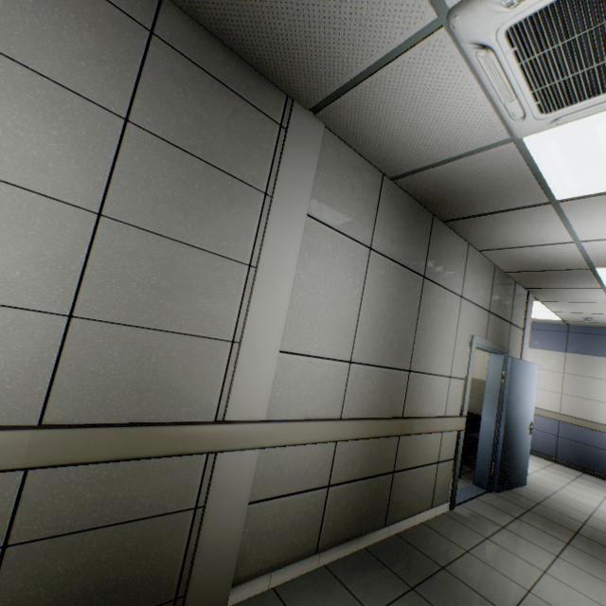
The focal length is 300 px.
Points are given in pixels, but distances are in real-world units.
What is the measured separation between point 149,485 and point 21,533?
0.49 m

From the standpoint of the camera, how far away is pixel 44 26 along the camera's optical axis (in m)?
1.28

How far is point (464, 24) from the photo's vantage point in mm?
1365

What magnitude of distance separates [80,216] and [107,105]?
544 millimetres

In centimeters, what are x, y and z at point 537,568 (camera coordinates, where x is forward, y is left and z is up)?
(291, -225, -255)

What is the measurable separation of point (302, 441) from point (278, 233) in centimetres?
148

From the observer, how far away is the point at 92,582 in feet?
4.77

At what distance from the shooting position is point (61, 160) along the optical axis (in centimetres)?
133

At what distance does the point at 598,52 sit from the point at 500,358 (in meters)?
4.34

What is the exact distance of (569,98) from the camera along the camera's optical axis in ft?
5.25

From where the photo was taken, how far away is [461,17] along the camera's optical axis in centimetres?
135

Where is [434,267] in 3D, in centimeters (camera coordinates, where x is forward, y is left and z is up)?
(336, -145, 39)

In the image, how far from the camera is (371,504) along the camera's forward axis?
9.19 feet

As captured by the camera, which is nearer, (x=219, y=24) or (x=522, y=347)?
(x=219, y=24)

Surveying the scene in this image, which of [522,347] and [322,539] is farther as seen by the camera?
[522,347]

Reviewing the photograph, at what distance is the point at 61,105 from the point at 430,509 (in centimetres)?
460

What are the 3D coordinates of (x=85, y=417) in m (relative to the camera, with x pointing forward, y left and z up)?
(1.41, 1.01, -0.53)

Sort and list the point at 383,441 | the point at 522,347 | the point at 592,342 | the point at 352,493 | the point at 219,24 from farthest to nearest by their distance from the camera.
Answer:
1. the point at 592,342
2. the point at 522,347
3. the point at 383,441
4. the point at 352,493
5. the point at 219,24

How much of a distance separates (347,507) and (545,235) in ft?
11.1

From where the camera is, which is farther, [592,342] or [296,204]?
[592,342]

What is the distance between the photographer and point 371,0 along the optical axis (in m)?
1.38

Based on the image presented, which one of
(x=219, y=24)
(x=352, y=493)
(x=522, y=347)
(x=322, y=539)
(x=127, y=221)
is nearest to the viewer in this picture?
(x=127, y=221)

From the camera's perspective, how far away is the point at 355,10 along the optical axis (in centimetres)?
144
